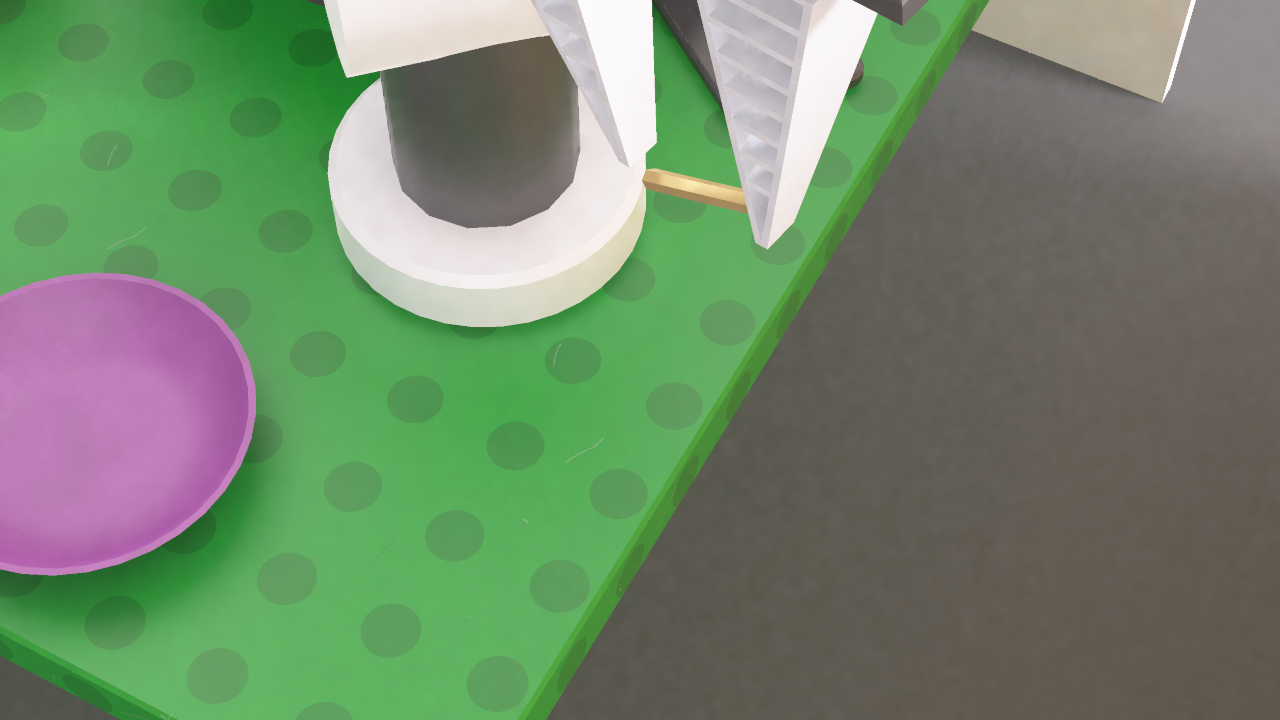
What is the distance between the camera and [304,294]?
95.8 cm

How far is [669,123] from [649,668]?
0.625m

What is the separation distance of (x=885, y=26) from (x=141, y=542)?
418 millimetres

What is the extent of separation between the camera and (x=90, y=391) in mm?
925

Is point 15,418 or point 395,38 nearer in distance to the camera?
point 395,38

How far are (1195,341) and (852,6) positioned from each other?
133.0 centimetres

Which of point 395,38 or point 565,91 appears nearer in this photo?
point 395,38

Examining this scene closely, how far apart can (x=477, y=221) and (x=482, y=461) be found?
0.329 ft

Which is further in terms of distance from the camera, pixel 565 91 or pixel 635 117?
pixel 565 91

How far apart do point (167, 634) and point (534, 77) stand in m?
0.257

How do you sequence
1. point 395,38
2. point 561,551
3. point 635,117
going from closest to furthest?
point 635,117 < point 395,38 < point 561,551

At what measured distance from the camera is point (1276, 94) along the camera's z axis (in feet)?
6.042

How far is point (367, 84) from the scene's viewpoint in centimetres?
102.5

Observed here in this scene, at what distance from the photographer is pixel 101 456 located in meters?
0.908

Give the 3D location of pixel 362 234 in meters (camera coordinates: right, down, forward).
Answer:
(-0.115, -0.052, 0.934)

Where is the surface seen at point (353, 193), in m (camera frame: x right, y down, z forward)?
(-0.120, -0.070, 0.944)

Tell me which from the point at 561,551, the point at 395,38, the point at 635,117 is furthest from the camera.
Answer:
the point at 561,551

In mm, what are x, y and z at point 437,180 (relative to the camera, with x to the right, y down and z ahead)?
(-82, -73, 915)

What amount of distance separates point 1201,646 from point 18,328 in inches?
36.44

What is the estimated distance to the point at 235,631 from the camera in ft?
2.846

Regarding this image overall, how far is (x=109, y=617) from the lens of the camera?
2.858ft

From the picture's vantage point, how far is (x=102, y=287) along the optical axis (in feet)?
3.055

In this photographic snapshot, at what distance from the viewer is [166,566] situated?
88.4 cm
